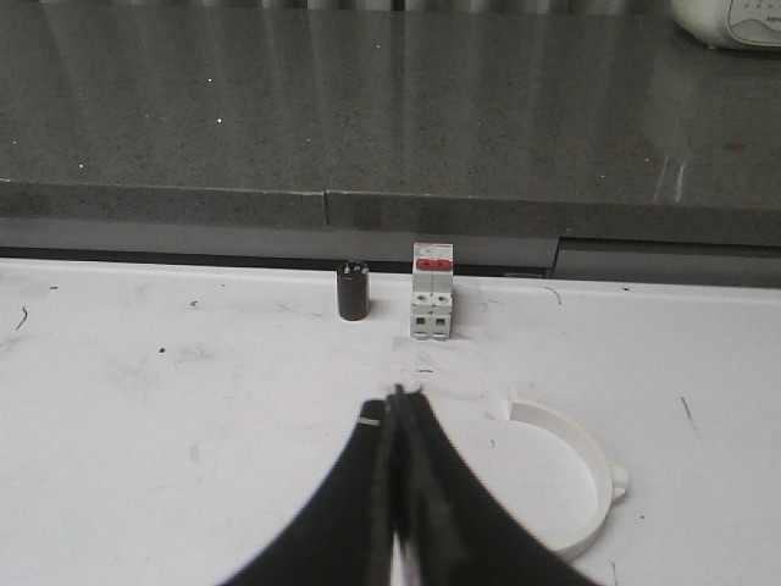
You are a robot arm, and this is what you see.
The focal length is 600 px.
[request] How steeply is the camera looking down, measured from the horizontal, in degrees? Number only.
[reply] 40
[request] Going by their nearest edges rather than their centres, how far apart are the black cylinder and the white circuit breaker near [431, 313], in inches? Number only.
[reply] 1.7
